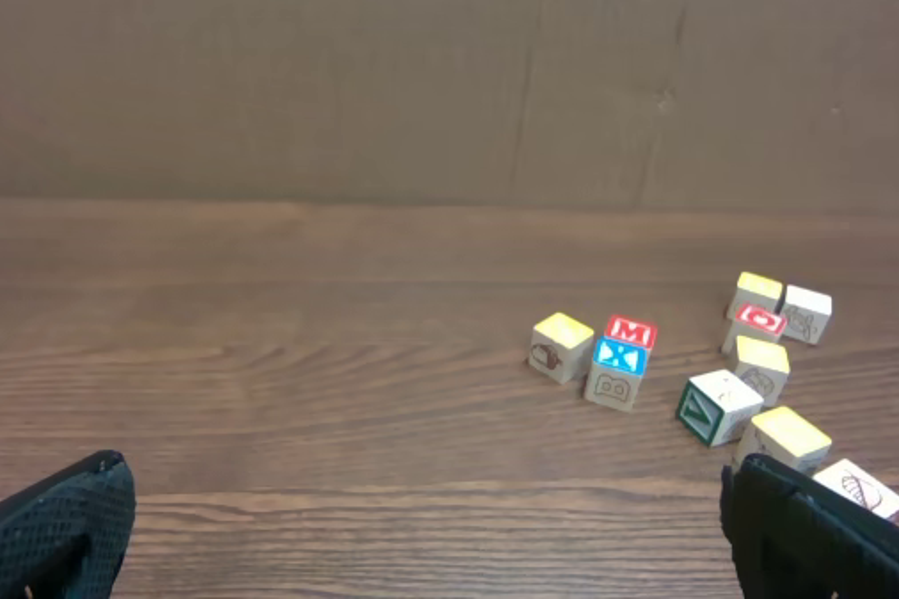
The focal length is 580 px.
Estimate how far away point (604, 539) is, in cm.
27.6
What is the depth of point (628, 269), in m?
0.513
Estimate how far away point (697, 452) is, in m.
0.328
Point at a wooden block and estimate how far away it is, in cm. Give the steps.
Position in the image: (720, 402)
Edge pixels: (687, 382), (743, 429)
Size in the image = sqrt((743 - 687)**2 + (429 - 382)**2) = 73 px
True size ~ 4.0 cm
Distance from the camera = focal length * true size / size in the image = 580 * 4.0 / 73 = 31.8 cm
